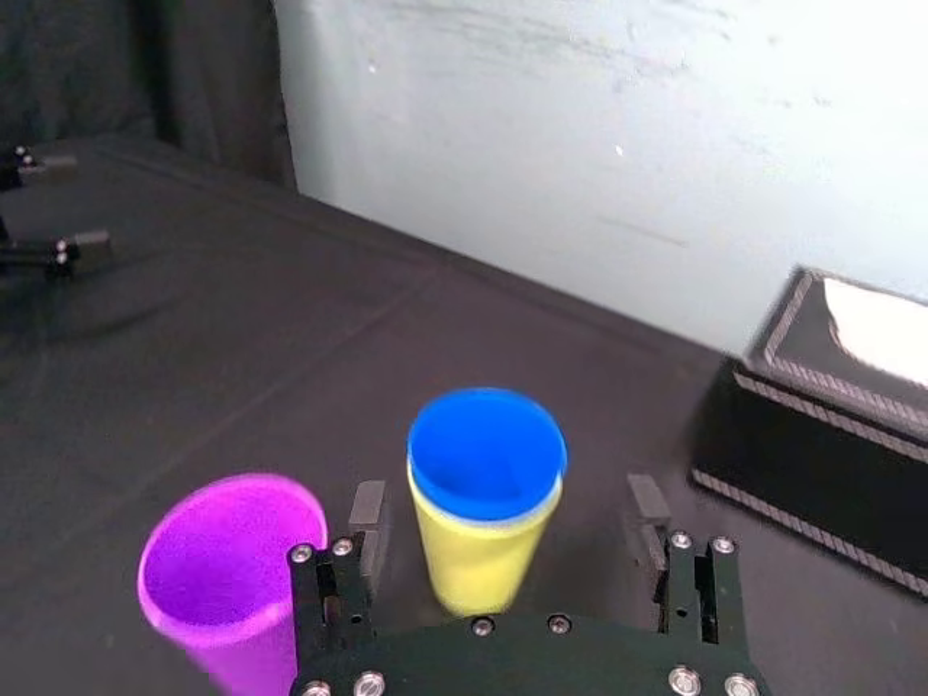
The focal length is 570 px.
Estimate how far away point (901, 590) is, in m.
0.289
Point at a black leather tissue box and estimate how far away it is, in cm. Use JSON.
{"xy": [809, 434], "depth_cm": 27.3}
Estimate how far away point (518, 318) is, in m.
0.465
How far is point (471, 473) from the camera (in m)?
0.262
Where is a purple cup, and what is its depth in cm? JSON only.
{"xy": [213, 572], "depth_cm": 23.3}
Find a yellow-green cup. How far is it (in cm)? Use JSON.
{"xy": [487, 450], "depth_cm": 25.8}
